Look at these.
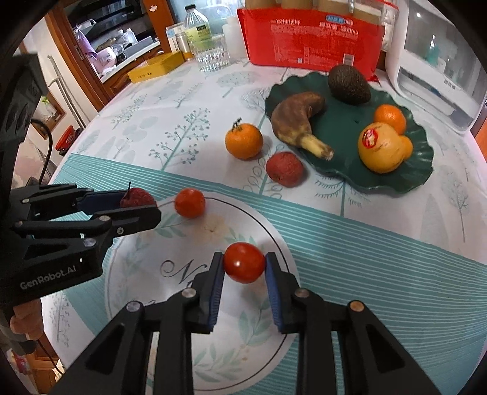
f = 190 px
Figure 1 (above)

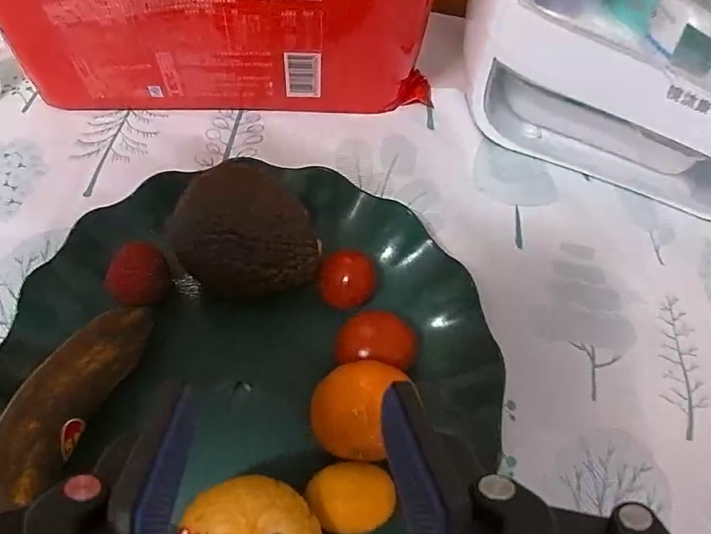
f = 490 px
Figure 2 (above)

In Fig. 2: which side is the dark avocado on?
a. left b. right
a
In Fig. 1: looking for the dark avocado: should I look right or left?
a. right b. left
a
